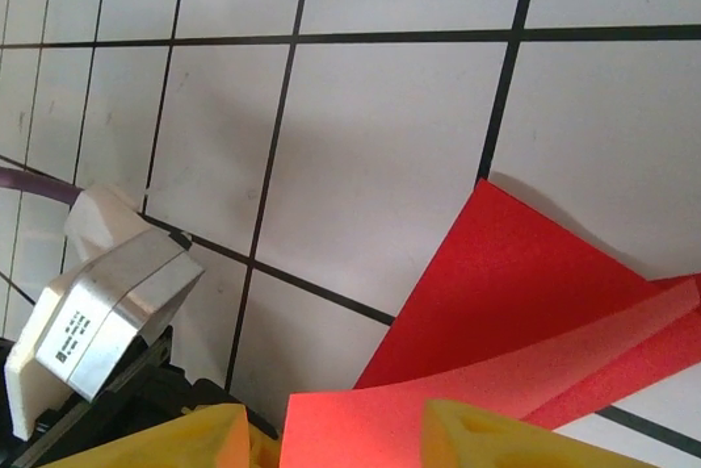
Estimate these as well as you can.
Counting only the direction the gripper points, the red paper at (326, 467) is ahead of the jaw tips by 5 cm.
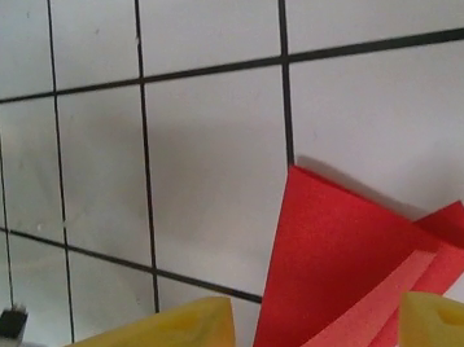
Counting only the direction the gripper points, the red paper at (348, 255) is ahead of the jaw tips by 8 cm.
